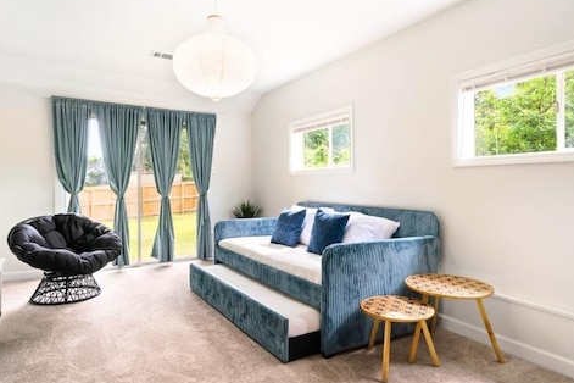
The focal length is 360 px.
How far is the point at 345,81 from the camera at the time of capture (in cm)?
408

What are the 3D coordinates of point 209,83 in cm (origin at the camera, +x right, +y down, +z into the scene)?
(-55, -76, 254)

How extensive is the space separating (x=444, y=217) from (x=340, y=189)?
140cm

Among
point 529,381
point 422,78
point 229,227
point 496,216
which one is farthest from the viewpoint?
point 229,227

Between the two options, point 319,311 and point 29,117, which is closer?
point 319,311

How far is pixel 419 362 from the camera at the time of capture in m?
2.41

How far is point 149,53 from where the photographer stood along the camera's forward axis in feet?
13.2

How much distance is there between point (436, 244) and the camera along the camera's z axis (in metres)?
2.93

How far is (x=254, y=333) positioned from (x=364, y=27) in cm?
280

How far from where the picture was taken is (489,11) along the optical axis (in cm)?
264

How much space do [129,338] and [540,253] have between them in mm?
3009

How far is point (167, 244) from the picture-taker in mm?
5370

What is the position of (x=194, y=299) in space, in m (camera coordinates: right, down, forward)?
(-0.95, 1.10, 3.75)

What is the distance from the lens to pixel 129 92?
507cm

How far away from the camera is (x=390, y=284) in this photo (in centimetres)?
270

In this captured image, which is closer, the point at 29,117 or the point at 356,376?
the point at 356,376

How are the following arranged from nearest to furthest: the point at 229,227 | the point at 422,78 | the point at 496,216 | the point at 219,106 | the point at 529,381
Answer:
the point at 529,381 → the point at 496,216 → the point at 422,78 → the point at 229,227 → the point at 219,106

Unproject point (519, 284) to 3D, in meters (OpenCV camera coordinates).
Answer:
(1.61, 0.64, 2.51)

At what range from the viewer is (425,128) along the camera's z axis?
3146mm

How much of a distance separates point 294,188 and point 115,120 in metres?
2.65

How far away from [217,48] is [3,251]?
4072mm

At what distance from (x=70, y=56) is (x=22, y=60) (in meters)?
0.66

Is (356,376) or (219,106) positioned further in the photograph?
(219,106)
